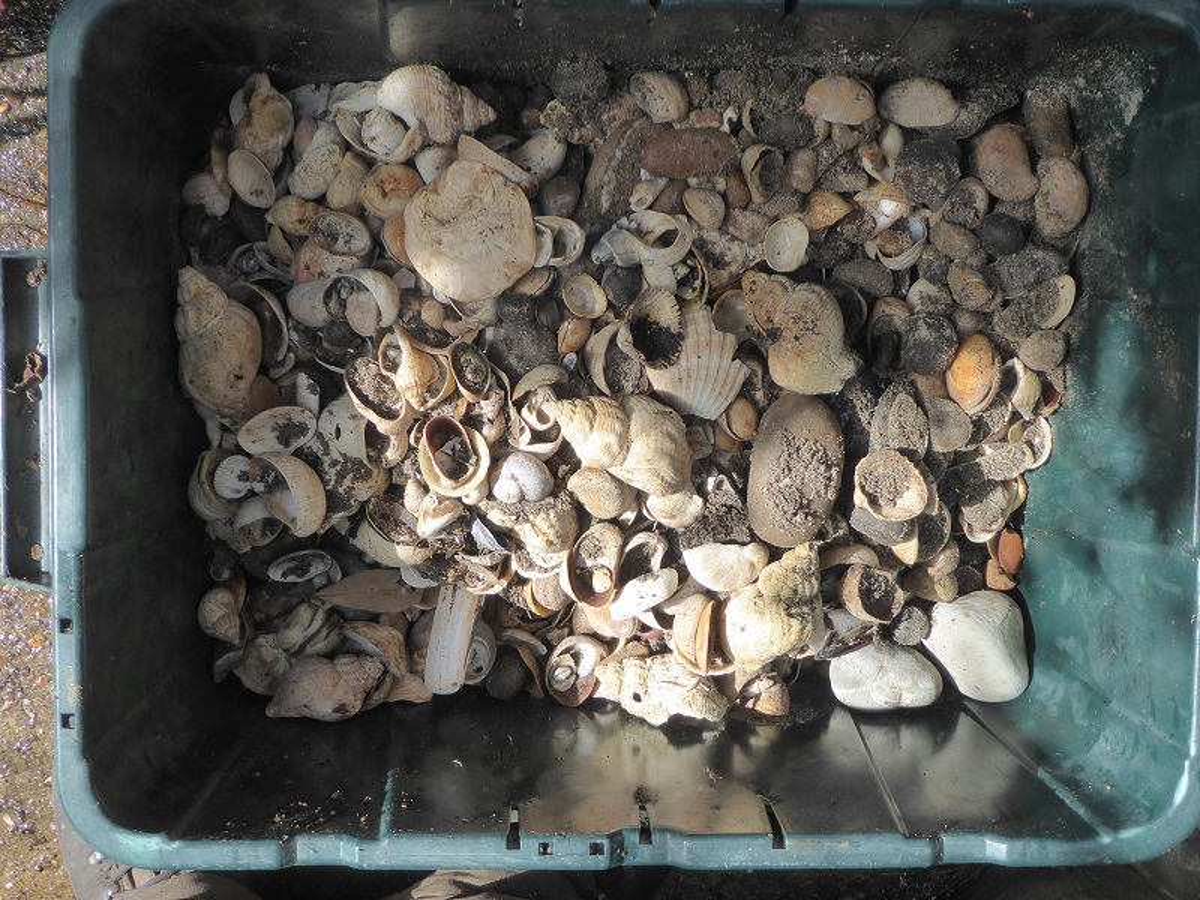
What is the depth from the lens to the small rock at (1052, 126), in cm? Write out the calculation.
Opposite edges: (1041, 84), (1054, 157)
True span parallel to the image plane ≈ 4.5 cm
Span in the image = √((1054 - 1041)² + (157 - 84)²) = 74 px
Focal length ≈ 1590 px
Depth = focal length × true span / span in the image = 1590 × 4.5 / 74 = 96.7 cm
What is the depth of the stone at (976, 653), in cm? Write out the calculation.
Opposite edges: (983, 590), (983, 702)
True span parallel to the image plane ≈ 6.3 cm
Span in the image = 702 - 590 = 112 px
Depth = focal length × true span / span in the image = 1590 × 6.3 / 112 = 89.4 cm
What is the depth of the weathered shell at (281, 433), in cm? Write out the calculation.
Opposite edges: (237, 433), (316, 427)
True span parallel to the image plane ≈ 4.3 cm
Span in the image = √((316 - 237)² + (433 - 427)²) = 79 px
Depth = focal length × true span / span in the image = 1590 × 4.3 / 79 = 86.5 cm
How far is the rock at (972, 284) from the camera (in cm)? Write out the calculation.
Opposite edges: (948, 268), (996, 304)
True span parallel to the image plane ≈ 3.3 cm
Span in the image = √((996 - 948)² + (304 - 268)²) = 60 px
Depth = focal length × true span / span in the image = 1590 × 3.3 / 60 = 87.5 cm
